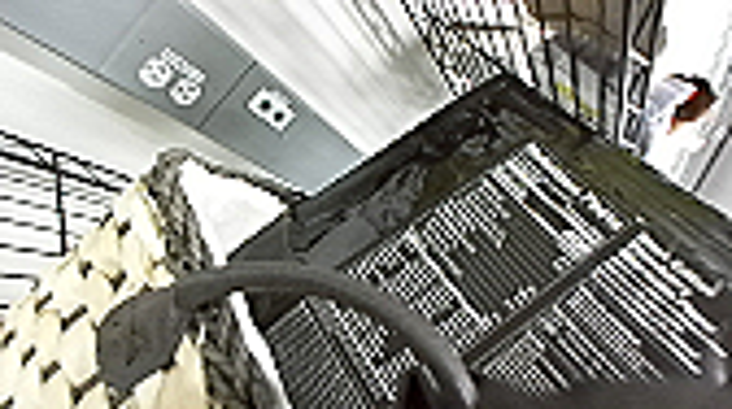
For this image, is the point at (564, 128) less than 100 millimetres away from the camera? no
What's the distance to the point at (586, 298) from the camera position in mm? Answer in a sentence. Relative to the camera, the point at (586, 298) sits at a depth of 194 millimetres.
Is the gap between the camera and the point at (677, 267) smaller than 290 millimetres? yes
Range to the point at (725, 271) in mm? Answer in a sentence. The image puts the point at (725, 271) at a depth of 185 millimetres.
In this image, which is closer: the point at (385, 376) or the point at (485, 215)? Answer in a sentence. In the comparison between the point at (385, 376) and the point at (485, 215), the closer to the camera is the point at (385, 376).
